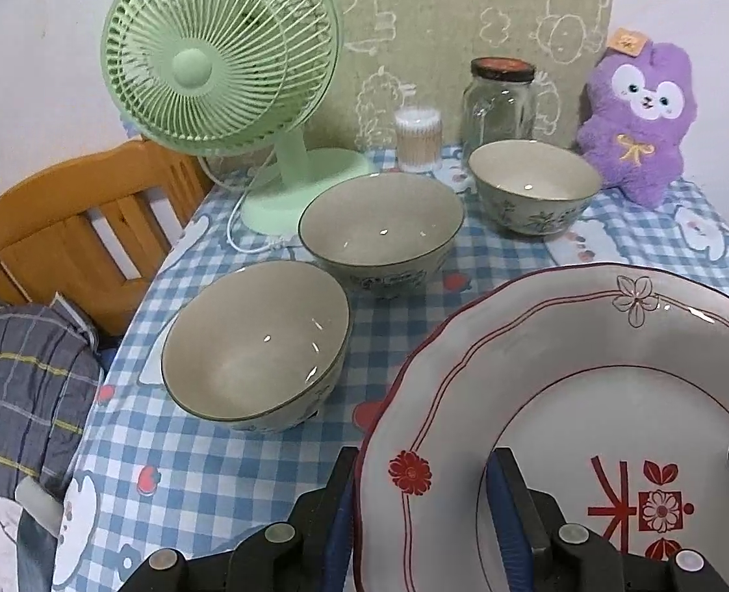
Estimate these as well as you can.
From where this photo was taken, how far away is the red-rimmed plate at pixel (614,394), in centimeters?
12.0
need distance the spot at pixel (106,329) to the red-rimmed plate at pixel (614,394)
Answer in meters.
1.032
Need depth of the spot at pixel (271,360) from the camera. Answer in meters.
0.275
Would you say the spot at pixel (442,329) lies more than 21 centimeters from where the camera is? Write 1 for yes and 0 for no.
0
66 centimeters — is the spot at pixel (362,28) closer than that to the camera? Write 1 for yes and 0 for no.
1
